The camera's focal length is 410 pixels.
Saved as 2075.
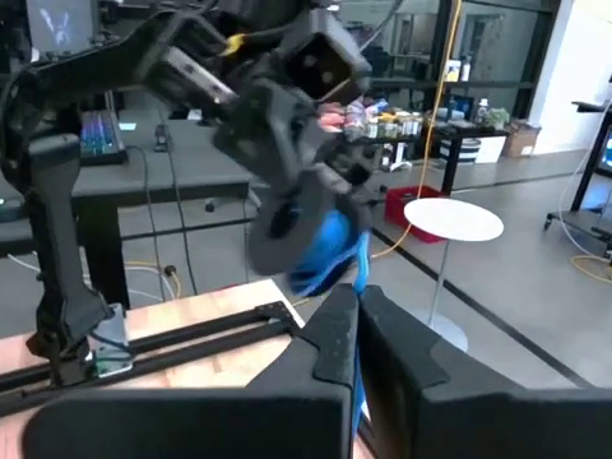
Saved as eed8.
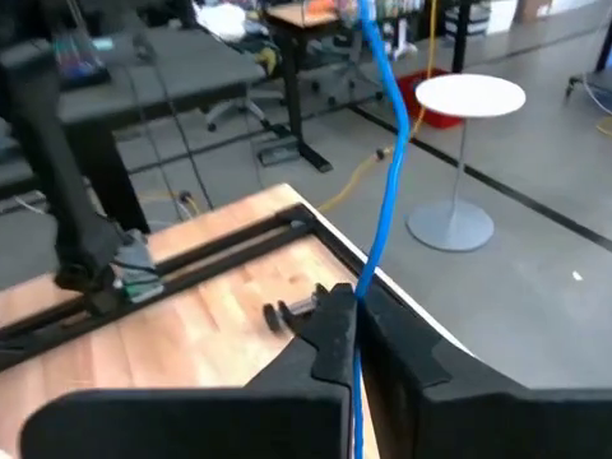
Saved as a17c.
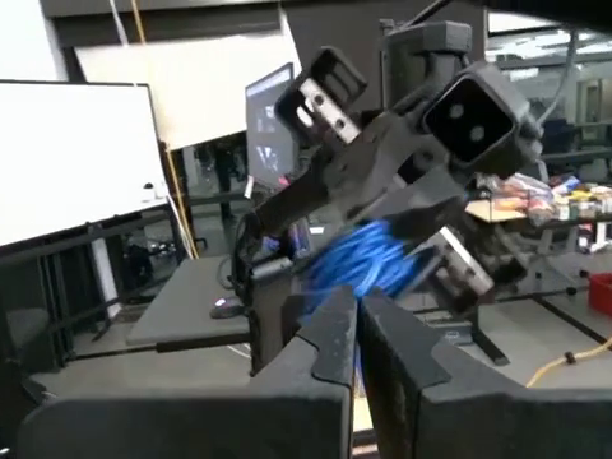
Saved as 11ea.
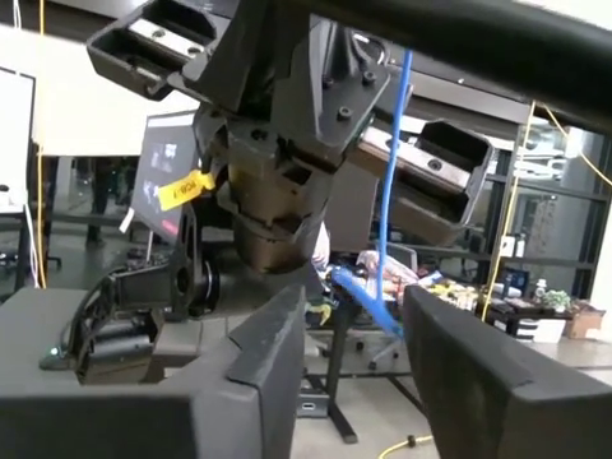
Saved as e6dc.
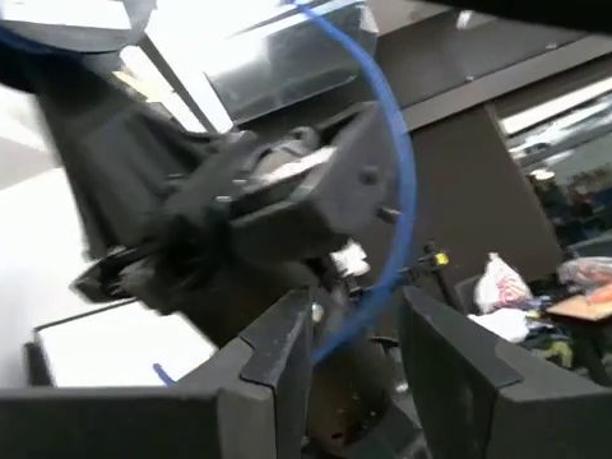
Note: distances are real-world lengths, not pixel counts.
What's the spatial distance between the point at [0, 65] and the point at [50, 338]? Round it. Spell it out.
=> two hundred fifty-nine centimetres
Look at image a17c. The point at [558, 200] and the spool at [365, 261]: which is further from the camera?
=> the point at [558, 200]
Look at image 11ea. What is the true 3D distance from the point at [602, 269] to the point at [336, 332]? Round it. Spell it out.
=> three hundred ninety-seven centimetres
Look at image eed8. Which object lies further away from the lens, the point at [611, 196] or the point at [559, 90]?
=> the point at [559, 90]
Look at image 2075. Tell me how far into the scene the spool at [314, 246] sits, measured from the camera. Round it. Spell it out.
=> twenty-one centimetres
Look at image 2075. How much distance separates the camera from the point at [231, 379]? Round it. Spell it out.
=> sixty-nine centimetres
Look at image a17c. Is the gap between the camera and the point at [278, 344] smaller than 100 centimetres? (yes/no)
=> yes
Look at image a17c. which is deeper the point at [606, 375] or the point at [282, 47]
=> the point at [282, 47]
